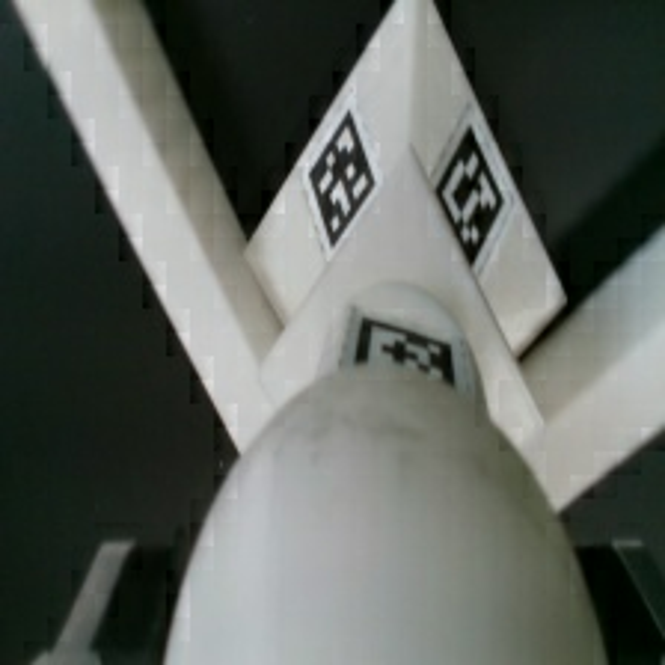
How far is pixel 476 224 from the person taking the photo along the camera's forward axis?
162 mm

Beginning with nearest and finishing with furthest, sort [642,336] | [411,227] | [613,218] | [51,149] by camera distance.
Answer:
[411,227] → [642,336] → [613,218] → [51,149]

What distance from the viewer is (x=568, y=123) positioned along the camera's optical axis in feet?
0.55

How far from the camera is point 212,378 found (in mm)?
173

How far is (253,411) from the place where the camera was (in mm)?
174

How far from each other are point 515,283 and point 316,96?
0.08m

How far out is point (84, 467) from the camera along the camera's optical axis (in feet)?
0.76

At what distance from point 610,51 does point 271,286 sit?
12.8cm

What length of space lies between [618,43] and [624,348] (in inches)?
2.30

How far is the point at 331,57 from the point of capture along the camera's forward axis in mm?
171

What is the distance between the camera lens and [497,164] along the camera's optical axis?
16.5cm

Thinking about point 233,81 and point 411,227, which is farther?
point 233,81

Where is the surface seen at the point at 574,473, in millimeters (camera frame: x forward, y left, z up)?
(162, -82, -28)

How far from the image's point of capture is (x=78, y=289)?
20.7cm

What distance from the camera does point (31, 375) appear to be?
0.22 meters

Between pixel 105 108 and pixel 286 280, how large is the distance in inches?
2.71

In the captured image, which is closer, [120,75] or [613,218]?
[120,75]

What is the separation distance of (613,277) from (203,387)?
0.17 m

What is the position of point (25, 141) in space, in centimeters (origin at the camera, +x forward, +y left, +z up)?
(19.4, 12.9, 4.3)

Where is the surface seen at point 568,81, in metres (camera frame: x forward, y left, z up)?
(0.163, -0.080, 0.048)

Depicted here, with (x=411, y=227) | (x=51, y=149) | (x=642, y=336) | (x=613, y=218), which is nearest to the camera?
(x=411, y=227)
